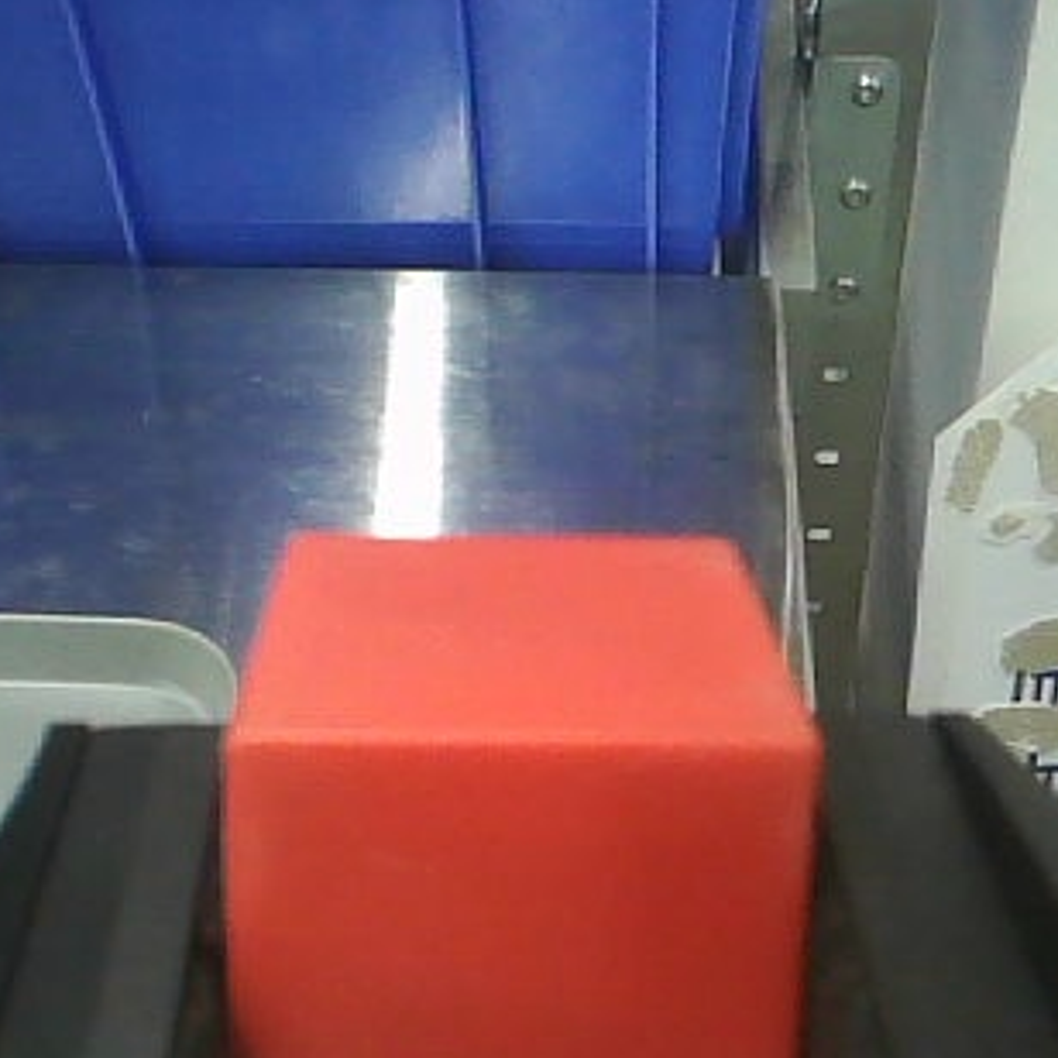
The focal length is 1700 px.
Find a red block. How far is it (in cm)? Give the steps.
Pixel: (516, 881)
Endpoints: (224, 881), (807, 887)
Size in the image = sqrt((807 - 224)**2 + (887 - 881)**2) = 583 px
Physical size ~ 3.3 cm
Depth = focal length * physical size / size in the image = 1700 * 3.3 / 583 = 9.6 cm
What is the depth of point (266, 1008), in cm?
9.6
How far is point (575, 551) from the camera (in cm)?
11.6
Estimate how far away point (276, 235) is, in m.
0.648
